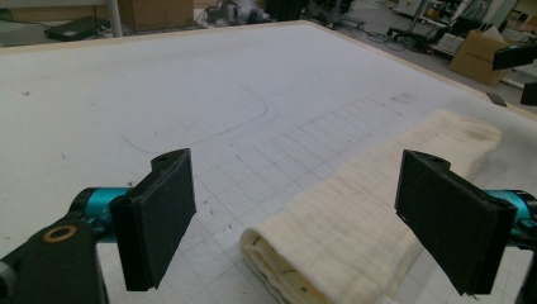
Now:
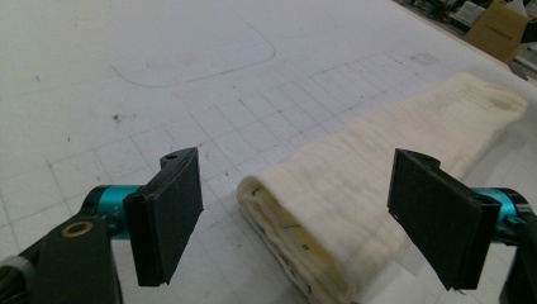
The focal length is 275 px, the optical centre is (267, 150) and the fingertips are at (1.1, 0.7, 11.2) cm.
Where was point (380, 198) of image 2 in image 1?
[368, 236]
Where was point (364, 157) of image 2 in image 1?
[351, 200]
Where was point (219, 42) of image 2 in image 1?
[217, 105]
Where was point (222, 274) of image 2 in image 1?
out of view
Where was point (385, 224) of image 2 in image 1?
[373, 262]
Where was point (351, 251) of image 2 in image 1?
[342, 289]
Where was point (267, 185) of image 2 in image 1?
[265, 235]
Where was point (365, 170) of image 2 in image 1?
[352, 212]
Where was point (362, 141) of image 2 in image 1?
[349, 185]
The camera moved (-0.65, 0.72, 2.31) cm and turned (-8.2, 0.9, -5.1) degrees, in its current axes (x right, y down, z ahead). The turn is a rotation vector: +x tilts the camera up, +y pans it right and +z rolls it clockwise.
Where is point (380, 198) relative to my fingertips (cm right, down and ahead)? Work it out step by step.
Same point in image 1: (368, 236)
Lens distortion: small
Corrected for the turn = (368, 236) rotated by (8.2, -0.9, 5.1) degrees = (354, 202)
Shift in x = 354 - 380 = -26 px
Pixels from centre = 354 - 267 = 87 px
Depth = (focal length × move right - pixels from centre × move ahead) / shift = (275 × (-0.65) - 87 × 2.31) / (-26) = (-178.75 - 200.97) / (-26) = -379.72 / (-26) = 14.6 cm
Right of the camera = (x - centre x) × depth / focal length = (380 - 267) × 14.6 / 275 = 6.0 cm
Down from the camera = (y - centre y) × depth / focal length = (198 - 150) × 14.6 / 275 = 2.5 cm
From the fingertips = (right, down, depth) - fingertips = (6.0, 2.5, 14.6) - (1.1, 0.7, 11.2) = (4.9, 1.8, 3.4) cm
Between the fingers? no
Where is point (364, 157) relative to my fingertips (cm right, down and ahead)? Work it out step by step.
Same point in image 1: (351, 200)
Lens distortion: small
Corrected for the turn = (351, 200) rotated by (8.2, -0.9, 5.1) degrees = (342, 167)
Shift in x = 342 - 364 = -22 px
Pixels from centre = 342 - 267 = 75 px
Depth = (focal length × move right - pixels from centre × move ahead) / shift = (275 × (-0.65) - 75 × 2.31) / (-22) = (-178.75 - 173.25) / (-22) = -352 / (-22) = 16.0 cm
Right of the camera = (x - centre x) × depth / focal length = (364 - 267) × 16.0 / 275 = 5.6 cm
Down from the camera = (y - centre y) × depth / focal length = (157 - 150) × 16.0 / 275 = 0.4 cm
From the fingertips = (right, down, depth) - fingertips = (5.6, 0.4, 16.0) - (1.1, 0.7, 11.2) = (4.5, -0.3, 4.8) cm
Between the fingers? no
